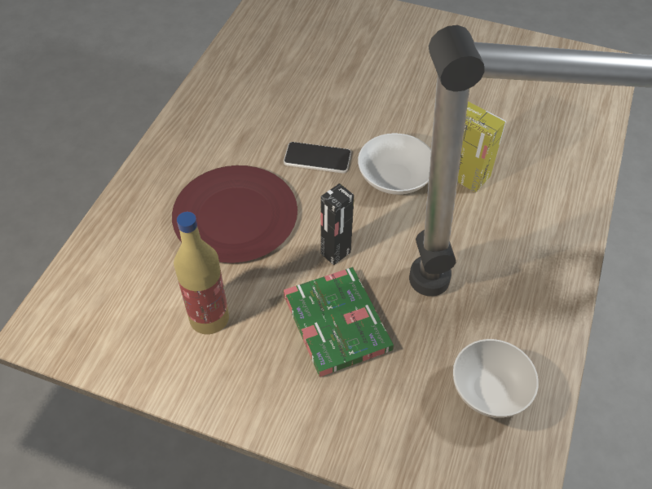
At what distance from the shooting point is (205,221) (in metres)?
1.542

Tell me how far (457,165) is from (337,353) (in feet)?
1.346

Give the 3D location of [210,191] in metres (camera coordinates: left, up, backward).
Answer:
(0.248, 0.113, -1.587)

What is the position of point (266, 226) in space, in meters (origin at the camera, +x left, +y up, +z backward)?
(0.123, 0.036, -1.534)

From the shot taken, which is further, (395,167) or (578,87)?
(578,87)

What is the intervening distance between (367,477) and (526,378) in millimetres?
334

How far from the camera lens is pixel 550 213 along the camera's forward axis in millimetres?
1566

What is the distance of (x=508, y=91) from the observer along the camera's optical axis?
1794 mm

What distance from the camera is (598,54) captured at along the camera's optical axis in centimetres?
105.9

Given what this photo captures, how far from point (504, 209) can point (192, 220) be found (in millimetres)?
721

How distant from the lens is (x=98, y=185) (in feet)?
8.225

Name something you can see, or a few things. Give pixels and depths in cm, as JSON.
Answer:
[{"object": "bottle", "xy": [200, 279], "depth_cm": 123.8}, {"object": "bowl", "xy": [495, 378], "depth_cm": 133.2}]

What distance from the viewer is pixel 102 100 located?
2.757 metres

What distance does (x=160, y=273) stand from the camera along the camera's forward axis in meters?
1.468

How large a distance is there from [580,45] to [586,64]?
0.938 metres

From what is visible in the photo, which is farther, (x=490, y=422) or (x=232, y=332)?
(x=232, y=332)

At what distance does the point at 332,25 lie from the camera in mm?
1942
